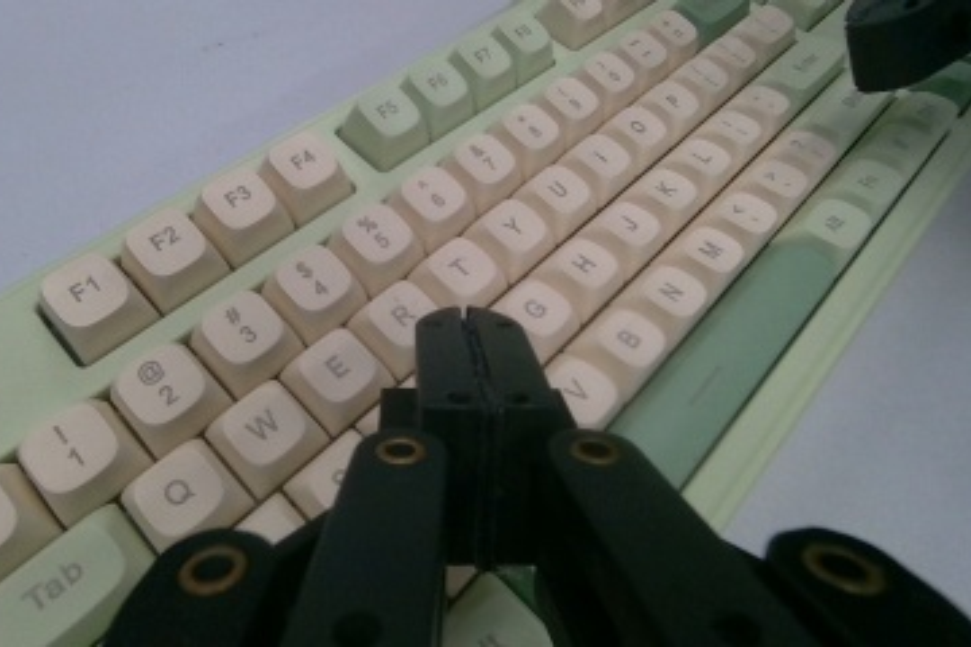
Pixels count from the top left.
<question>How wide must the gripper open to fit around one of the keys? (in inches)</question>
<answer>0.7 inches</answer>
